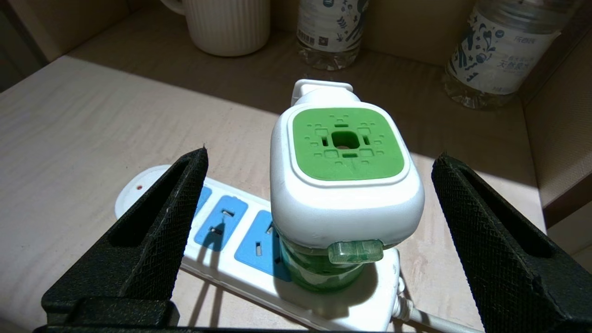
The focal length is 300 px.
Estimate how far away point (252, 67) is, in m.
0.318
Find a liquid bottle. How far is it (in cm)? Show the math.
Position in the image: (331, 19)
Edge pixels: (296, 35), (361, 35)
Span in the image = 361 - 296 = 65 px
Physical span ≈ 6.5 cm
Depth = focal length * physical span / span in the image = 300 * 6.5 / 65 = 30.0 cm
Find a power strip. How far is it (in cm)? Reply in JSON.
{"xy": [231, 257], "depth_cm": 15.7}
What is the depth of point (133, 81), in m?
0.292
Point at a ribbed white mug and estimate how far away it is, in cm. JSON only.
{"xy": [227, 22], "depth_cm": 29.7}
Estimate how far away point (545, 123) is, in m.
0.253
